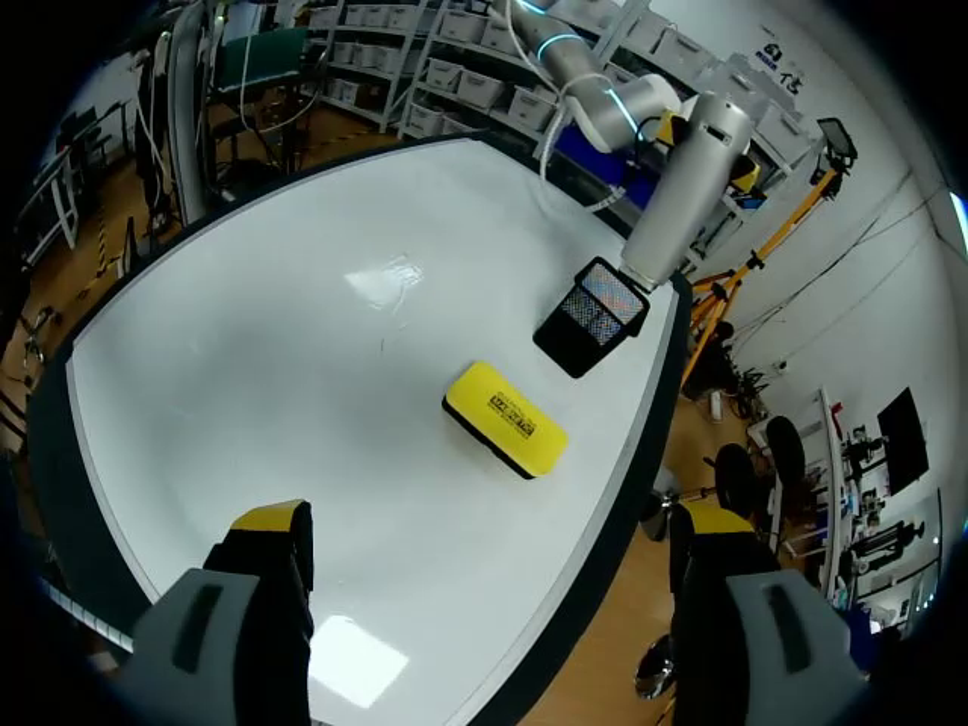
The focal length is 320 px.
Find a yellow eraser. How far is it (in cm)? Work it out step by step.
Position in the image: (489, 407)
Edges: (459, 379), (554, 464)
Span in pixels = sqrt((554 - 459)^2 + (464 - 379)^2) = 127 px
Actual span ≈ 10.9 cm
Distance from the camera = focal length * actual span / span in pixels = 320 * 10.9 / 127 = 27.5 cm
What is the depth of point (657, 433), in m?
0.363
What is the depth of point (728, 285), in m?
1.452
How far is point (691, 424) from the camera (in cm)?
164.8
